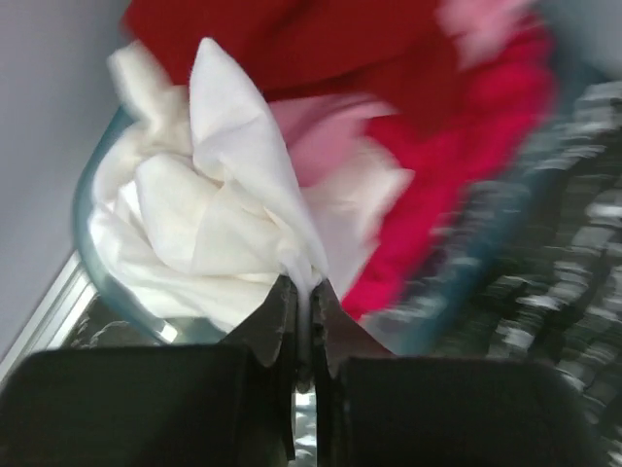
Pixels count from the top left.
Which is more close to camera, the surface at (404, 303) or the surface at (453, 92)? surface at (453, 92)
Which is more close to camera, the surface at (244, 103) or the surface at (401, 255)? surface at (244, 103)
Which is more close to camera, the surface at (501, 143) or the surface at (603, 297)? surface at (501, 143)
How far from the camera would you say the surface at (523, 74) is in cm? 25.4
